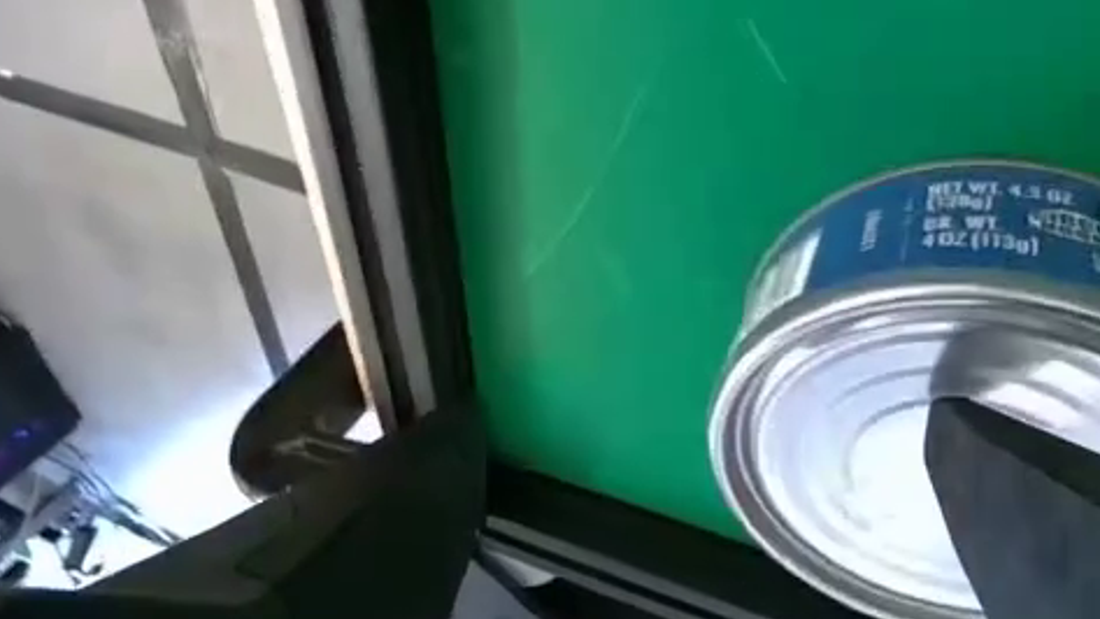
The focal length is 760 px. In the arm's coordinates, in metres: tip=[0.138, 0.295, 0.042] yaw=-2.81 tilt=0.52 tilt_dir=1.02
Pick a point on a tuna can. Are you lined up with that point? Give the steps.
Tuna can: at (989, 280)
Going straight down, the gripper lands at: (731, 386)
Error right in the image ≈ 0.030 m
Error up in the image ≈ 0.026 m
Image right, in the arm's axes = (cos(yaw), sin(yaw)) = (cos(-2.81), sin(-2.81)) = (-0.946, -0.326)
Image up, in the arm's axes = (-sin(yaw), cos(yaw)) = (0.326, -0.946)
Move = error right × image right + error up × image up = 0.030 × (-0.946, -0.326) + 0.026 × (0.326, -0.946) = (-0.020, -0.034) m
Target = tip + move = (0.138, 0.295) + (-0.020, -0.034) = (0.118, 0.261) m
Distance to move = √((-0.020)² + (-0.034)²) = 0.039 m
Lined up (within 0.02 m)? 0.039 ≥ 0.02, so no
